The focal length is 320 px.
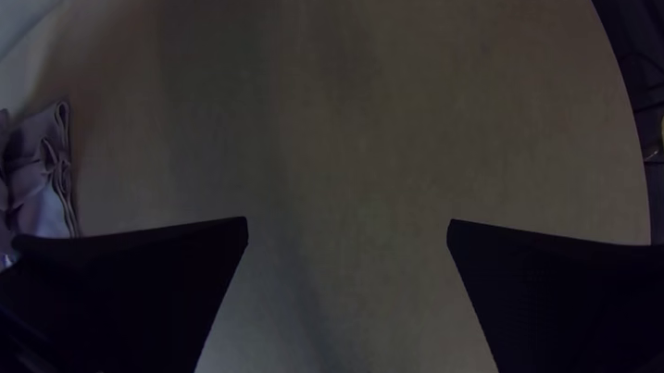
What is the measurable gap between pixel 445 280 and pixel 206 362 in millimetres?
214

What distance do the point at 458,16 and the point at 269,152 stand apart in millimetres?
179

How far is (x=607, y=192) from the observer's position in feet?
0.636

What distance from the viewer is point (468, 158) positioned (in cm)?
21.0

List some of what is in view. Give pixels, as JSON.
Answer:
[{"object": "t-shirt", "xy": [45, 208]}]

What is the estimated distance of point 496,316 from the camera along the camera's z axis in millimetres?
76

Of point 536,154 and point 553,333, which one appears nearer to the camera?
point 553,333

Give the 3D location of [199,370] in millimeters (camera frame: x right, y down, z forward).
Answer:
(-121, 172, 239)

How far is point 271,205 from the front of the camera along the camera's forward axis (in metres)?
0.227

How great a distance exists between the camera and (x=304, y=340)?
227 millimetres

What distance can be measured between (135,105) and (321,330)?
24.4cm

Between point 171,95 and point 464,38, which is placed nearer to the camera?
point 464,38

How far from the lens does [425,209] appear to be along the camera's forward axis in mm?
215

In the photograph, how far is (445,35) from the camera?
209 mm

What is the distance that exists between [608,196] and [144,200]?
39.5 centimetres

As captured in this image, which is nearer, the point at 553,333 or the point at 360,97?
the point at 553,333

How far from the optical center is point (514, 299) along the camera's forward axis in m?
0.068

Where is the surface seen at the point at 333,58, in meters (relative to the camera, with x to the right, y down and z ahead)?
(0.001, -0.093, 0.220)
